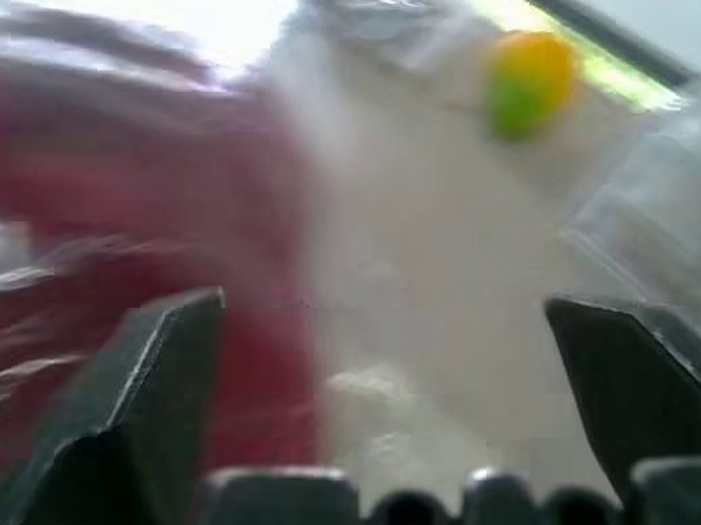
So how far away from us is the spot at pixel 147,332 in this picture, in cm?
About 7.3 centimeters

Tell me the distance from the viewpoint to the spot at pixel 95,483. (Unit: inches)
About 2.4 inches

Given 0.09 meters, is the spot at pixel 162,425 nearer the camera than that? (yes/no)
Yes

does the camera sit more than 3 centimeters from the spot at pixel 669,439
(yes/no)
Yes

